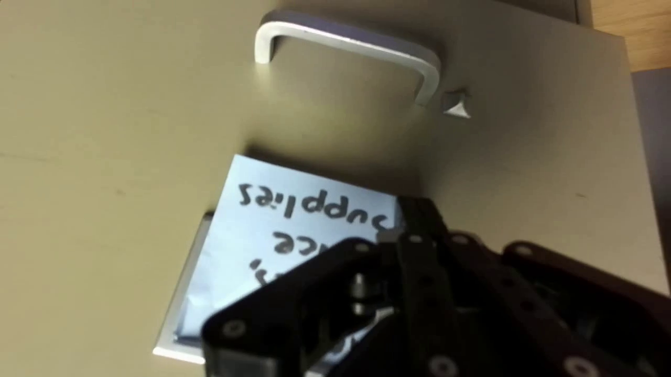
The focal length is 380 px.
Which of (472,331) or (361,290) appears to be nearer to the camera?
(472,331)

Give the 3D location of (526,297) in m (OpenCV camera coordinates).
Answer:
(0.045, 0.026, 0.093)

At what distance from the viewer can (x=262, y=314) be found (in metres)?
0.094

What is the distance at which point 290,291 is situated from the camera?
0.103 meters

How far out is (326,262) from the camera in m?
0.117

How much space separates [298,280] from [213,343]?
30 millimetres

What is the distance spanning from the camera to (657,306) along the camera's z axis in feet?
0.311

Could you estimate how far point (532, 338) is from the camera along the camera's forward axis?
0.248 feet

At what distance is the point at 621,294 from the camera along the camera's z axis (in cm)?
9.9

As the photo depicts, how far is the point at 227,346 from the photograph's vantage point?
8.4 centimetres

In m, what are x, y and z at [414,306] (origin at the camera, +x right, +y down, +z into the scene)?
(0.018, 0.027, 0.090)

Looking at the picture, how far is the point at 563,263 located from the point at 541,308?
0.112 feet

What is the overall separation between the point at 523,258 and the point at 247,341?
0.085 metres

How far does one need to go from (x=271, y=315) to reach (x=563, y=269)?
0.273 feet

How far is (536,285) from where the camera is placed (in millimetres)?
113
